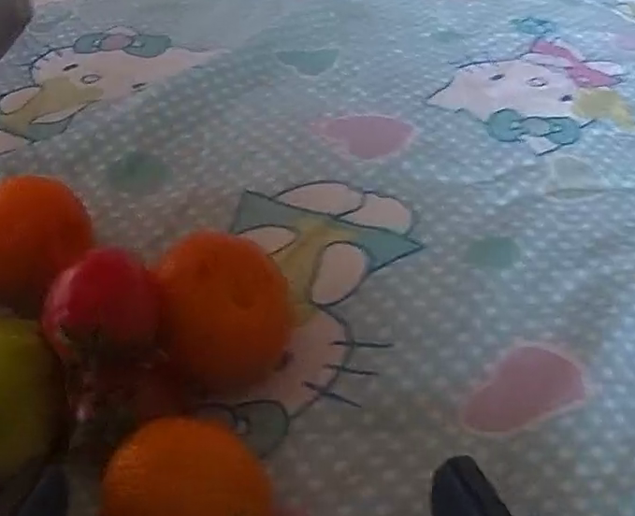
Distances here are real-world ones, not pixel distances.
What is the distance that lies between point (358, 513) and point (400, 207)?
4.19 inches

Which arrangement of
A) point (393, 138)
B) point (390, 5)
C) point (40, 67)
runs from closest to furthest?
point (393, 138)
point (40, 67)
point (390, 5)

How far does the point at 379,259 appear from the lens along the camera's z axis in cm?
18.2

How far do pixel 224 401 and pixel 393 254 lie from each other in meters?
0.071

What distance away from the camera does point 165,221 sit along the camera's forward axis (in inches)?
7.54

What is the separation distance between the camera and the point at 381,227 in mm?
191

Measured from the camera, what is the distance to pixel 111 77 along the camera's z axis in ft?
0.819

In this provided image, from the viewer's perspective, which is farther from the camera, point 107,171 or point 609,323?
point 107,171

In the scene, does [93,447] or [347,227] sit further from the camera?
[347,227]

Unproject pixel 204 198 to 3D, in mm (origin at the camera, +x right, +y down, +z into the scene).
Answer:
(-39, -21, 199)

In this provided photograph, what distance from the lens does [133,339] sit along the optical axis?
120 millimetres

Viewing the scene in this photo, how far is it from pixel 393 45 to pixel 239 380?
0.643 ft

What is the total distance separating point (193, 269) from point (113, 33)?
0.658 ft

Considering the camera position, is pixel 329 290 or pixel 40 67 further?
pixel 40 67

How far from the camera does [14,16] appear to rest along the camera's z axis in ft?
0.929

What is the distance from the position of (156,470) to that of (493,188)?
15.4 centimetres

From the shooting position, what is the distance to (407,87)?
0.245m

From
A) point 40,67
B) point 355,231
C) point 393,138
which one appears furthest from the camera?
point 40,67

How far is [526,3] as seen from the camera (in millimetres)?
316

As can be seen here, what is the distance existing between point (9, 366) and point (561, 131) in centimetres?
22.5

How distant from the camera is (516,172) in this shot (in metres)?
0.211

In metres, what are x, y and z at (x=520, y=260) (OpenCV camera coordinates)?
(0.067, 0.000, 0.181)

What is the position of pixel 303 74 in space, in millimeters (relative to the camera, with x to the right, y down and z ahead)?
(-5, -83, 250)
